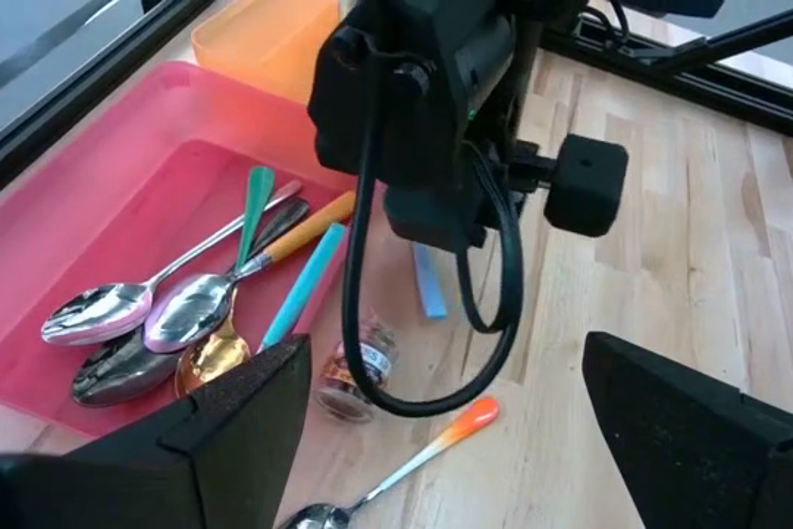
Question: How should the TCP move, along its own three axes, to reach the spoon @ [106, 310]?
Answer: 19.5 cm left; 6.7 cm down; 16.6 cm forward

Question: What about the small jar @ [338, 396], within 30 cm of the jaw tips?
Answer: yes

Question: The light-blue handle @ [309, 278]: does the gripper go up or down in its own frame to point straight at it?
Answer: down

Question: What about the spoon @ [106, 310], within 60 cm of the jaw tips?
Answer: yes

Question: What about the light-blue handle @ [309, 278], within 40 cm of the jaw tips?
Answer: yes

